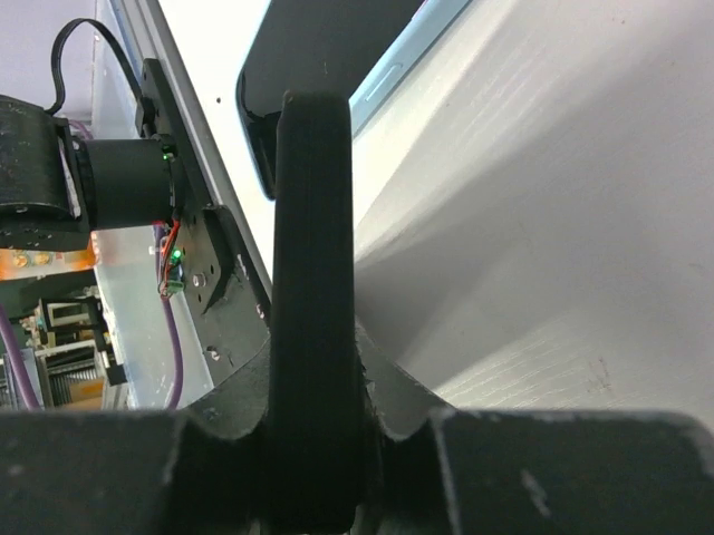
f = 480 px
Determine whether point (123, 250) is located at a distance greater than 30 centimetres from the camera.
yes

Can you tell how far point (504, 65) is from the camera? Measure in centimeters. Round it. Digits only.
13

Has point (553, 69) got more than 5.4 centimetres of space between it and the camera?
yes

